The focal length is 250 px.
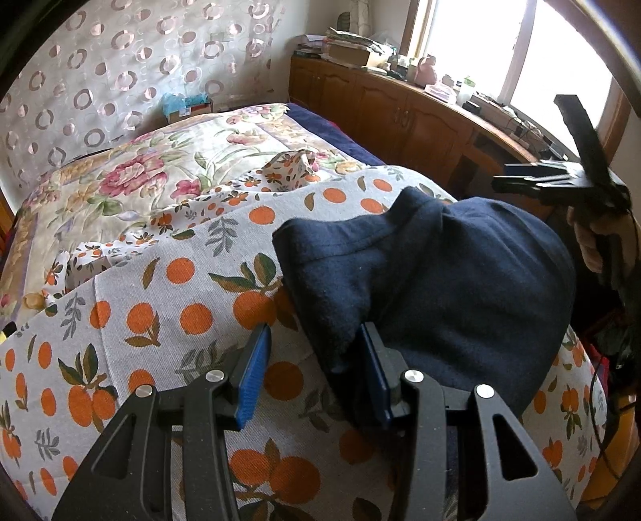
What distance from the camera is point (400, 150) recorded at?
120.3cm

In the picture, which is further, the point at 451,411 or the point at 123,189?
the point at 123,189

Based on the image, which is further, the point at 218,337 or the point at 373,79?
the point at 373,79

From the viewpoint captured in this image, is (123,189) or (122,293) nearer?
(122,293)

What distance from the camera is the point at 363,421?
10.2 cm

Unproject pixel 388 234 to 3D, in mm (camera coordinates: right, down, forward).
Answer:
(44, -20, 142)

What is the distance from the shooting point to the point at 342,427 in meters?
0.105

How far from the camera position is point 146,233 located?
1.441 ft

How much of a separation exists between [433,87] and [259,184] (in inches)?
44.40

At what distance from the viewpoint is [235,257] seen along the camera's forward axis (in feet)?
0.529

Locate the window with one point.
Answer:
[497, 44]

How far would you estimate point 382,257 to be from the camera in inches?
5.33

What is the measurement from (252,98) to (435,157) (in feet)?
4.377

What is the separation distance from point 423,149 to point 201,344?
4.390ft

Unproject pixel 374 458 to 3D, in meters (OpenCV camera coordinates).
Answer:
(0.030, 0.095, 0.095)

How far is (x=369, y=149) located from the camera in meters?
1.359

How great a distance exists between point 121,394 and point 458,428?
162 millimetres

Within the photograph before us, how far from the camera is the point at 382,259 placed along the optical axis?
5.31 inches
